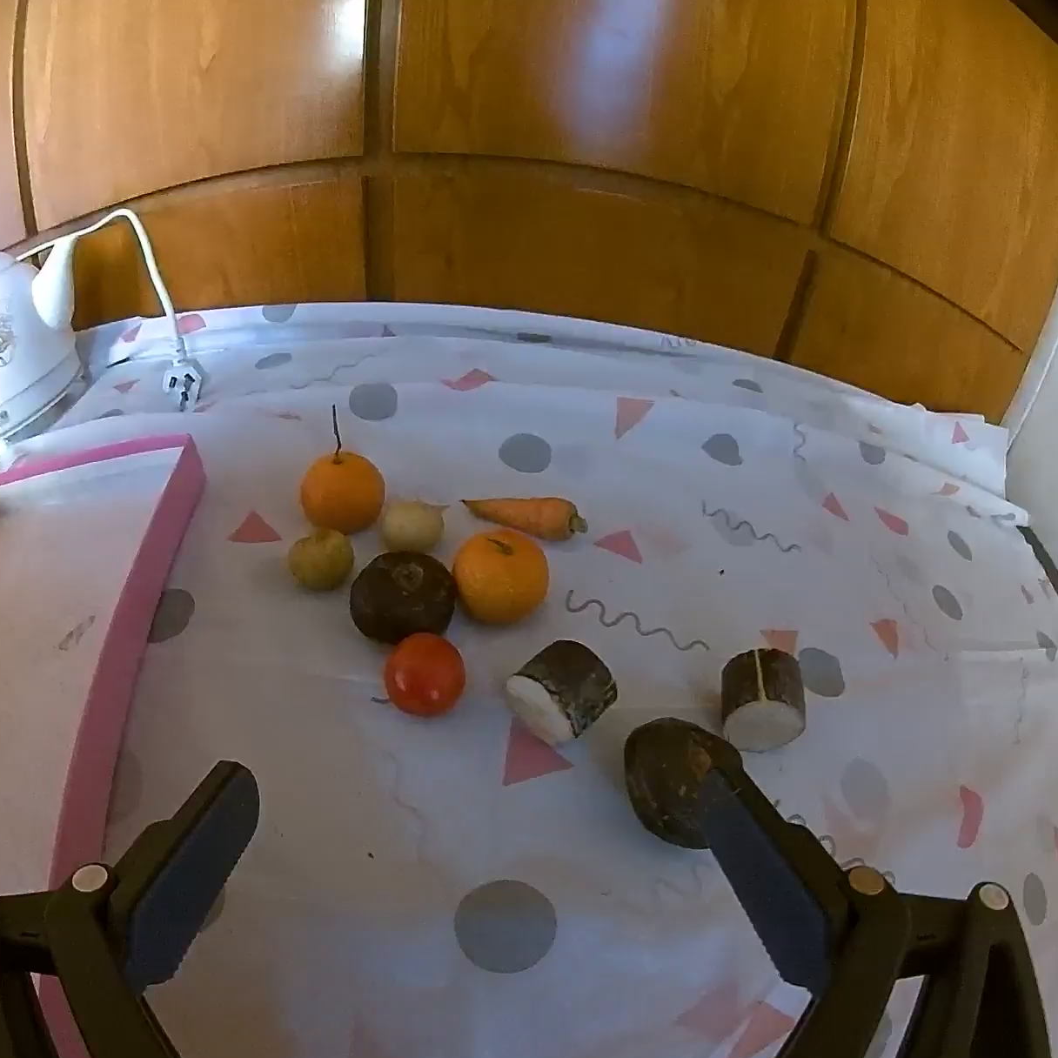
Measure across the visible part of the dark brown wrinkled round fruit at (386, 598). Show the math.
Physical size: about 4.2 cm
Opposite edges: (350, 607), (454, 584)
Size in pixels = sqrt((454 - 350)^2 + (607 - 584)^2) = 107 px
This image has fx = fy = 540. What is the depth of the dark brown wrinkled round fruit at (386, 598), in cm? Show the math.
Distance from the camera = focal length * physical size / size in pixels = 540 * 4.2 / 107 = 21.2 cm
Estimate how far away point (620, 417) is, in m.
0.313
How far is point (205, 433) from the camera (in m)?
0.281
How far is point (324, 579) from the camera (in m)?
0.217
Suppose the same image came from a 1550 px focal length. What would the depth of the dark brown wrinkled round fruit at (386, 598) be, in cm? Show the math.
Distance from the camera = focal length * physical size / size in pixels = 1550 * 4.2 / 107 = 60.8 cm
